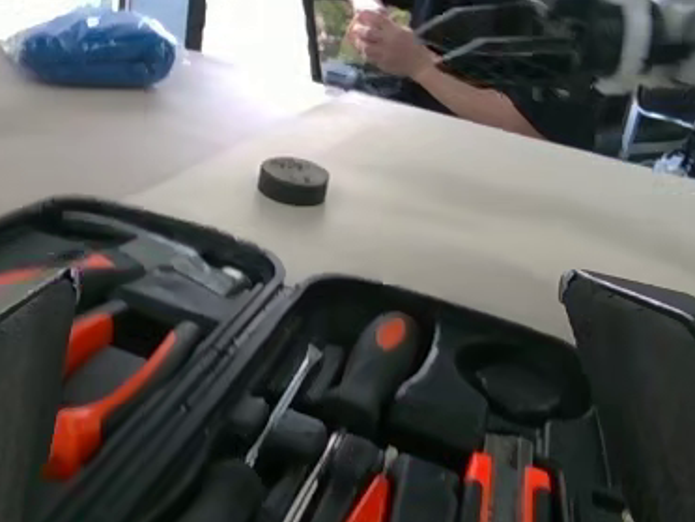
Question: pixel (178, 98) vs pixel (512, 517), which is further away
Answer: Pixel (178, 98)

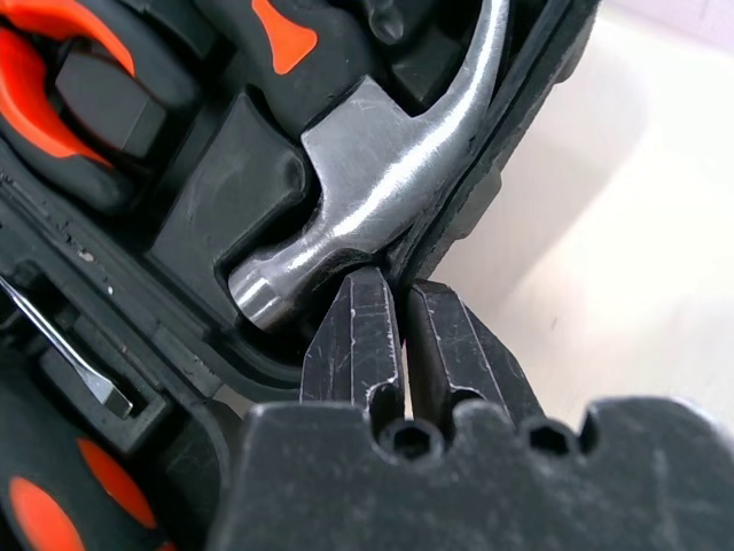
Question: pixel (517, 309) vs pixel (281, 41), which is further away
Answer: Pixel (517, 309)

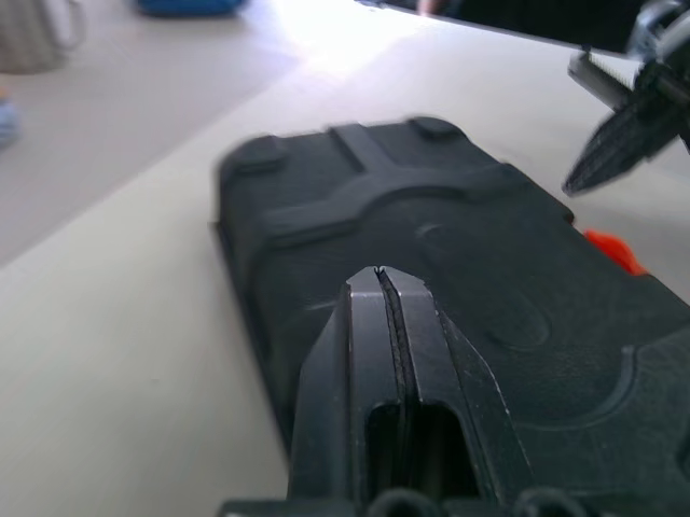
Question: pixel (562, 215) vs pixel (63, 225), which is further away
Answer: Pixel (63, 225)

